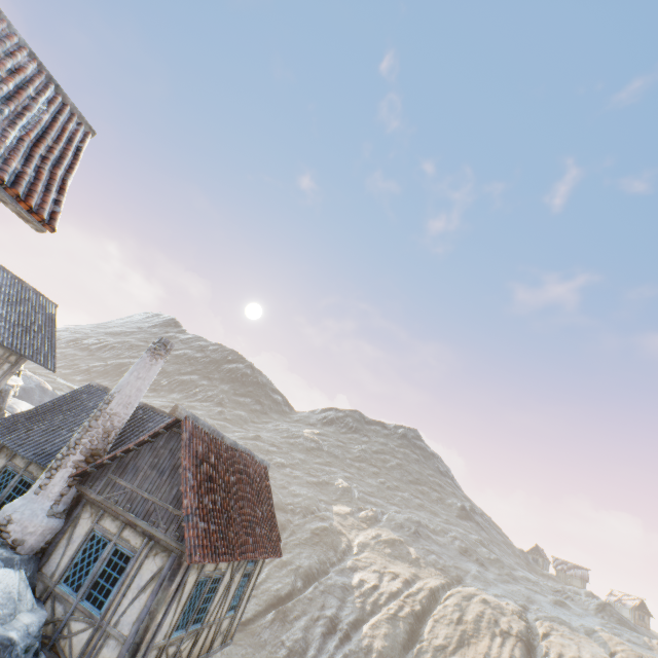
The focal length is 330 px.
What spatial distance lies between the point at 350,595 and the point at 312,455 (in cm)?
4613

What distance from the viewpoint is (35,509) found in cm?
888

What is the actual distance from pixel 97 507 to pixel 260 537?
18.8 ft

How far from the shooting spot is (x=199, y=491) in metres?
9.34

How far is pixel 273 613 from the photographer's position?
28.7m

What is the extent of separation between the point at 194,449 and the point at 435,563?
51431mm

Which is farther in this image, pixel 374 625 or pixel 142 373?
pixel 374 625

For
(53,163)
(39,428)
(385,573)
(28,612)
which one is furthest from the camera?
(385,573)

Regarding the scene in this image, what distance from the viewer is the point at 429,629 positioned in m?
32.0

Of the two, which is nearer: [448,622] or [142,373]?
[142,373]

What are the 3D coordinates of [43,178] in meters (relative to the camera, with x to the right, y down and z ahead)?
(-4.48, -2.37, 5.17)

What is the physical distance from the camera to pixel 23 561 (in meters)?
8.35

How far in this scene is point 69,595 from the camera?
8.21 meters

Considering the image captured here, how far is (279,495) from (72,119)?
176ft

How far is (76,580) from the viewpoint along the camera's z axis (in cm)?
840

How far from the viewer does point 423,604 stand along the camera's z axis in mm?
35719

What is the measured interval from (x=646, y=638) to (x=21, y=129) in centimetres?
7394

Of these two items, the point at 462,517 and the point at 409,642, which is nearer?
the point at 409,642

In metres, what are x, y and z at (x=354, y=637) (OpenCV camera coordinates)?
(2.23, 27.29, 29.06)

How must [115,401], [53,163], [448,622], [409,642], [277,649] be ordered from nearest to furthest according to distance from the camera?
[53,163], [115,401], [277,649], [409,642], [448,622]

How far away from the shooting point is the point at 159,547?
850 centimetres

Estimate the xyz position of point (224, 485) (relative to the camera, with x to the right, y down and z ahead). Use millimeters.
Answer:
(-3494, 5250, 11016)

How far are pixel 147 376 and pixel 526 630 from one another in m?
46.3
